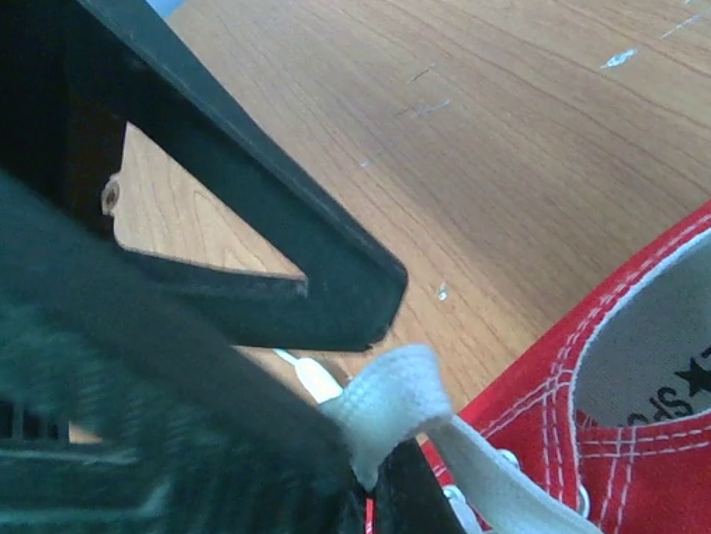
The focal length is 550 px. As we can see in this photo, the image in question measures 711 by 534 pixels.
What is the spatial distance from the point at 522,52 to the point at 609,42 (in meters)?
0.039

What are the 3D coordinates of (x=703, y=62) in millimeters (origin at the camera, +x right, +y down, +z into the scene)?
(131, -77, 203)

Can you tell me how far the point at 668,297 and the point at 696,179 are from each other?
0.227ft

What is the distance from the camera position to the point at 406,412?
83 millimetres

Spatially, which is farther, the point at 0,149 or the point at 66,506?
the point at 0,149

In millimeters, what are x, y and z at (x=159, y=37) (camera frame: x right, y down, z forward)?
(-32, -37, 89)

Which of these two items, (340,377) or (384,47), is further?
(384,47)

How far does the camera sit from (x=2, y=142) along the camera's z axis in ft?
0.314

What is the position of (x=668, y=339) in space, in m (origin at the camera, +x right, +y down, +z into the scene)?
(0.079, 0.018, 0.138)

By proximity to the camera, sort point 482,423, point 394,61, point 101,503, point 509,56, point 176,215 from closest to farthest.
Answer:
point 101,503, point 482,423, point 509,56, point 394,61, point 176,215

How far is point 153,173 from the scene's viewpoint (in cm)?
39.1

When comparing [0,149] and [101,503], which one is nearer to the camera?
[101,503]

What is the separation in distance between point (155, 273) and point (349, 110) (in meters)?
0.225

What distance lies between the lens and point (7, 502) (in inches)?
2.02

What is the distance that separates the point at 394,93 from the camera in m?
0.292

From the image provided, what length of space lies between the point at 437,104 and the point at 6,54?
0.210m

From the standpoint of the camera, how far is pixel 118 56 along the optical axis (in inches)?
3.26

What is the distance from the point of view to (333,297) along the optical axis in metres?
0.089

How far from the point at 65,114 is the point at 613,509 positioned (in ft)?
0.394

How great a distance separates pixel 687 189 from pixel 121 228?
0.333m

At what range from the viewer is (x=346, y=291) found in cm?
8.8

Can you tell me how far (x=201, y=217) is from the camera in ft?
1.085

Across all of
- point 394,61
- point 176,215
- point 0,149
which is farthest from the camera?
point 176,215
